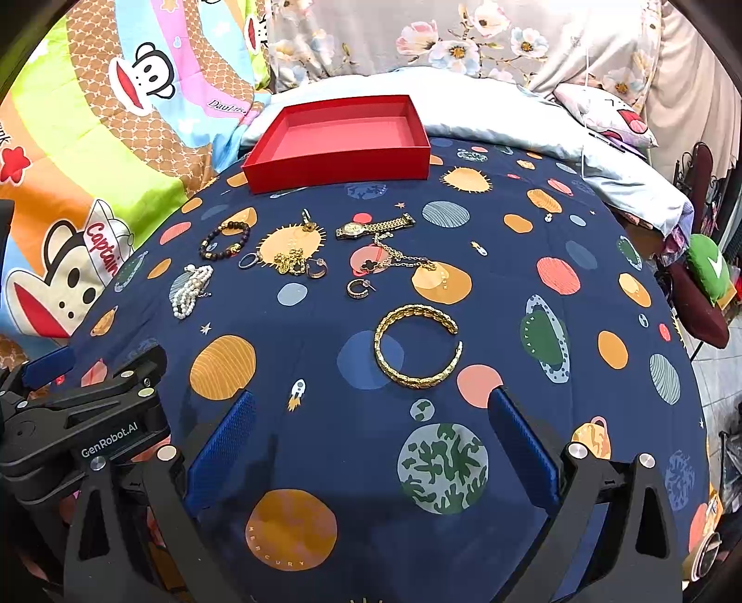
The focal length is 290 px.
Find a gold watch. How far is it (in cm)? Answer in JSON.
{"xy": [354, 229], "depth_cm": 26.8}
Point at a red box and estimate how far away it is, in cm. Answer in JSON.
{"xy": [359, 139], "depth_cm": 41.8}
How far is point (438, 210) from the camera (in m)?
0.292
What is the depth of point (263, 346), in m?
0.194
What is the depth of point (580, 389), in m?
0.156
